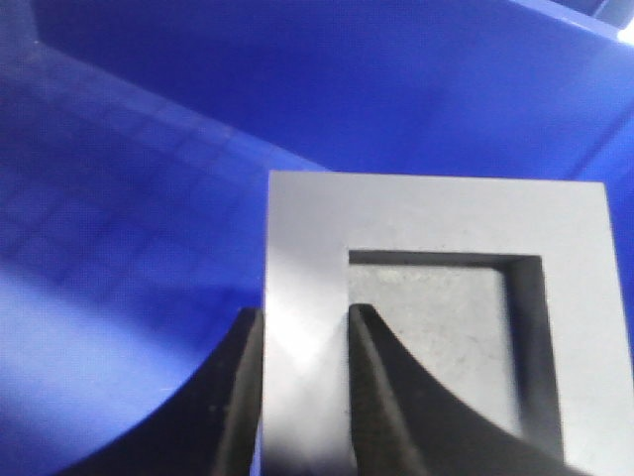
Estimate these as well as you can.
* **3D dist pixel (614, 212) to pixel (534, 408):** 20.7 cm
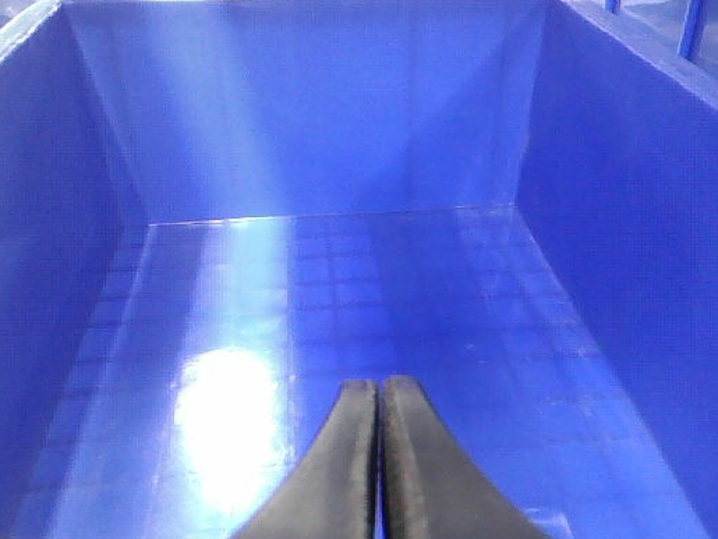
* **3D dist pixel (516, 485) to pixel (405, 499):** 27.8 cm
